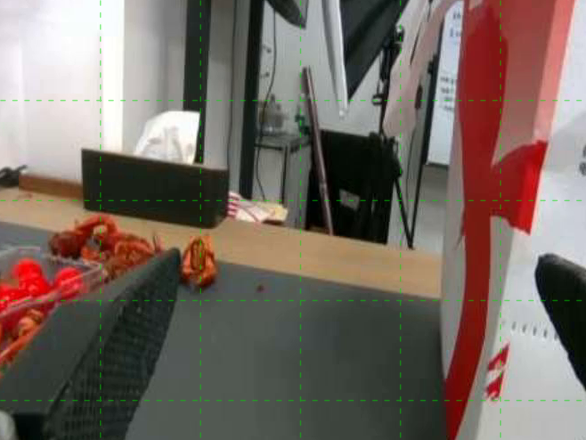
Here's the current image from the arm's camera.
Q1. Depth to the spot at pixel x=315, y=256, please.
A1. roughly 68cm

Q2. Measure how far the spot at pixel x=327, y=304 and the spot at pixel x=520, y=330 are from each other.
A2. roughly 32cm

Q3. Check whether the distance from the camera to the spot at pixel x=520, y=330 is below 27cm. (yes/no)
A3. yes

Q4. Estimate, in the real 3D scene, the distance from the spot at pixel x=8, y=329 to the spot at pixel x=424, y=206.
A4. roughly 282cm

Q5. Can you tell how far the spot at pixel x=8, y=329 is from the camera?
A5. roughly 32cm

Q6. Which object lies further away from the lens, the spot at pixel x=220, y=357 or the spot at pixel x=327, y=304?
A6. the spot at pixel x=327, y=304

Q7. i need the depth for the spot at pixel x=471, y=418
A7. roughly 22cm

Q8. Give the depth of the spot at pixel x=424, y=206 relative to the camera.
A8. roughly 291cm

